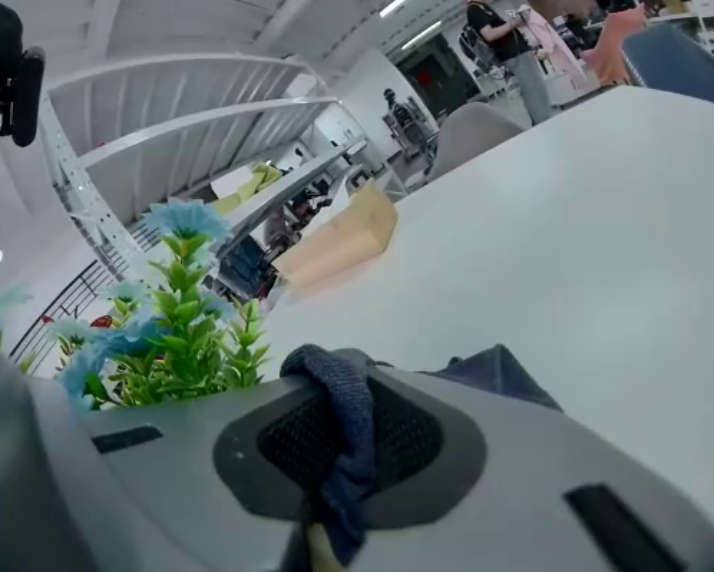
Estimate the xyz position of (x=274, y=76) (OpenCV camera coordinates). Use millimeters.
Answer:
(-665, -1646, 1196)

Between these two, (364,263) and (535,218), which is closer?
(535,218)

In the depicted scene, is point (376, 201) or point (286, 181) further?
point (286, 181)

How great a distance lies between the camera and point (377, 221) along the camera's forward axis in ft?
1.001

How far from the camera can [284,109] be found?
103.1 centimetres

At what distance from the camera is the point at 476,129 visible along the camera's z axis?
70.5cm

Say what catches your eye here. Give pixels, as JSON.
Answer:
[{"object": "dark blue cloth", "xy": [344, 417]}]

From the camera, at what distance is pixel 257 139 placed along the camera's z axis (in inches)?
46.84

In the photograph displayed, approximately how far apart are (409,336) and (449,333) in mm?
34

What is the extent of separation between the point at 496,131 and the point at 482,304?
3.046 feet

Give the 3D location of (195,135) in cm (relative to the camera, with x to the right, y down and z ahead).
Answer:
(-69.8, -62.7, 66.3)

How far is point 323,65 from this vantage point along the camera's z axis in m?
2.928

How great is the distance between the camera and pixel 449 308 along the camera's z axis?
0.164 m

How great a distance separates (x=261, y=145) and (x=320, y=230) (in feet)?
5.106

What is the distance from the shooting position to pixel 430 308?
0.583 feet

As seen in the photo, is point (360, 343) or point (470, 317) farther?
point (360, 343)

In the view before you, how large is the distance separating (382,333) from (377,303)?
0.043m

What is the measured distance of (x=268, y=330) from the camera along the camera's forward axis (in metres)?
0.404
